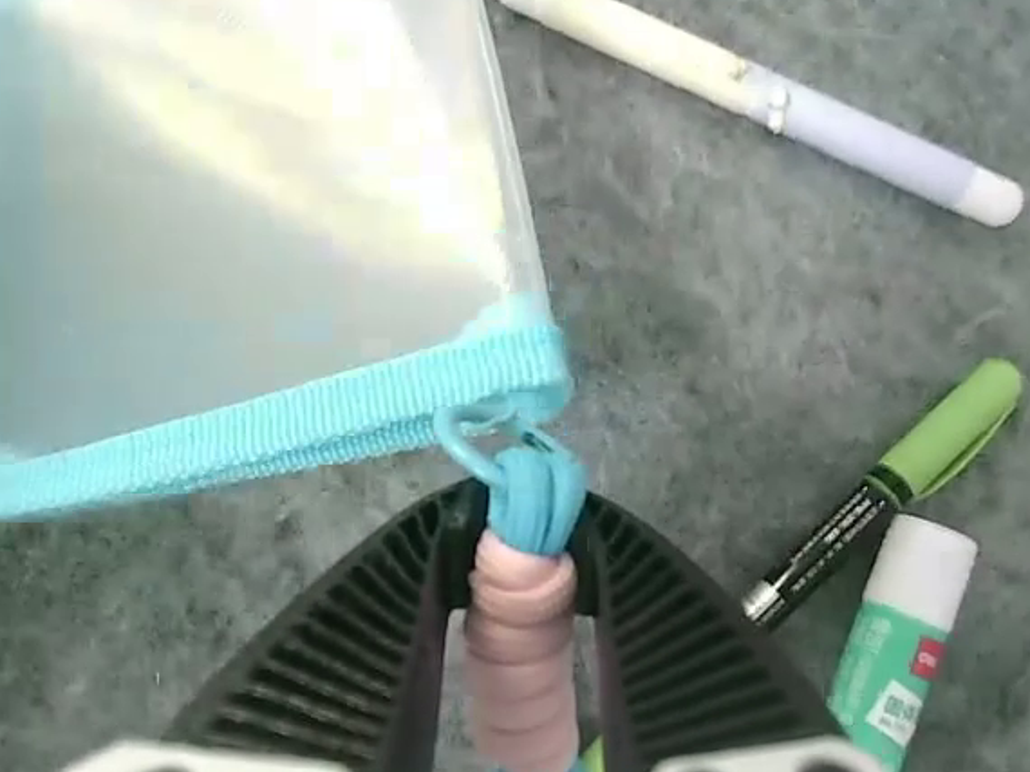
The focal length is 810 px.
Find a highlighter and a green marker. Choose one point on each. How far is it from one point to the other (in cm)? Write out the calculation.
Highlighter: pixel (745, 91), depth ≈ 21.4 cm
Green marker: pixel (889, 489), depth ≈ 19.9 cm
Gap in the image plane ≈ 10.7 cm
Depth gap = 21.4 - 19.9 = 1.5 cm
Total distance = sqrt(gap in the image plane^2 + depth gap^2) = sqrt(10.7^2 + 1.5^2) = 10.8 cm
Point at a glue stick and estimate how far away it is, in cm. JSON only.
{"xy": [898, 639], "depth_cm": 18.4}
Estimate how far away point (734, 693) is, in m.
0.089
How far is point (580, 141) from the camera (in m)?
0.213
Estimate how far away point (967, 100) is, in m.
0.221
